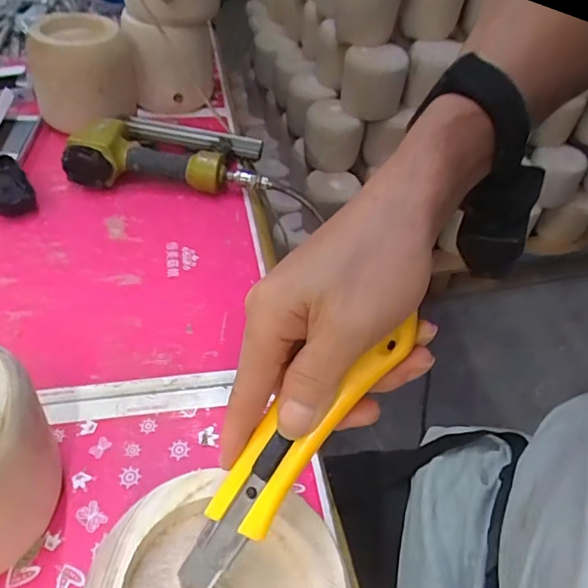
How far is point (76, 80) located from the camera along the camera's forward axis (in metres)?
0.685

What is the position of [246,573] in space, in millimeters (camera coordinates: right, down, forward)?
(-24, 141, 257)

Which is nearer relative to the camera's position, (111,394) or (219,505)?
(219,505)

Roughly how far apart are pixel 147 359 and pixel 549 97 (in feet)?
1.259

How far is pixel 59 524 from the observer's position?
0.374 metres

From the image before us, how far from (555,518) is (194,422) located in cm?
27.9

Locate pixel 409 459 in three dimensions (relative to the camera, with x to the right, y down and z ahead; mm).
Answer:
(110, 158, 494)

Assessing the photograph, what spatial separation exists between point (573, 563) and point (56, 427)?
0.384m

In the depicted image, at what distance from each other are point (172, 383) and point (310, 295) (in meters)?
0.301

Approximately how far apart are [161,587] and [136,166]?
20.86 inches

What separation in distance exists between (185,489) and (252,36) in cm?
150.9

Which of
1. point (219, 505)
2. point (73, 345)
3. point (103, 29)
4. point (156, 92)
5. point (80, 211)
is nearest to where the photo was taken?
point (219, 505)

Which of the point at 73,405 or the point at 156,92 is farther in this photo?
the point at 156,92

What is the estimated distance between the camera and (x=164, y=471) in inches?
16.23

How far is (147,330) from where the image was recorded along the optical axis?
0.513 meters

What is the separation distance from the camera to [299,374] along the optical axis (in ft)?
0.694

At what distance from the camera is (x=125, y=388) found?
0.462 meters

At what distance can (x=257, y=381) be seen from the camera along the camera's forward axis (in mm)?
220

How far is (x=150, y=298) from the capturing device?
540 mm

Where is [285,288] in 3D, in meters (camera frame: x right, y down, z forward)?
(-0.004, -0.002, 0.206)

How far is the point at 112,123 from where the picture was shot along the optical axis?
65.2 cm

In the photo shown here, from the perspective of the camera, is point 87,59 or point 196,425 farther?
point 87,59

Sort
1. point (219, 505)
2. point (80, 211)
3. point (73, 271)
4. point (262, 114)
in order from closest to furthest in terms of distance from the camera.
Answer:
1. point (219, 505)
2. point (73, 271)
3. point (80, 211)
4. point (262, 114)
